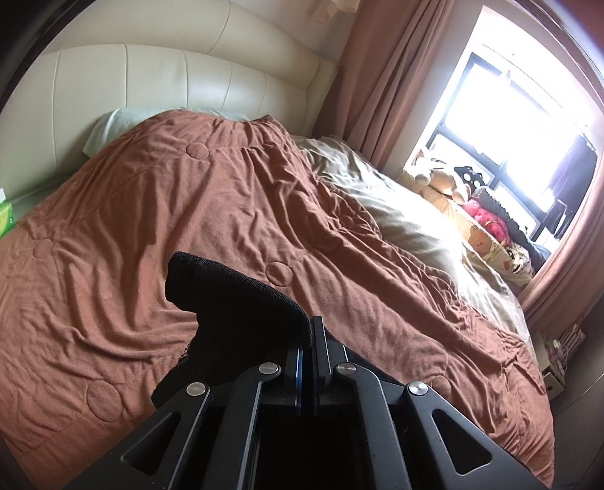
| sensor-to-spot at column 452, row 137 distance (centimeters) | 151 |
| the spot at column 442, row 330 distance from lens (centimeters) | 45 |
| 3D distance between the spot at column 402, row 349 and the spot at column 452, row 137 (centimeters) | 203 |
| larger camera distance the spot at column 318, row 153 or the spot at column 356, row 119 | spot at column 356, row 119 |
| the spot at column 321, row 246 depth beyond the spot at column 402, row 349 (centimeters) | 13 |
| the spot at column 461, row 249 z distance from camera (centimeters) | 93 |
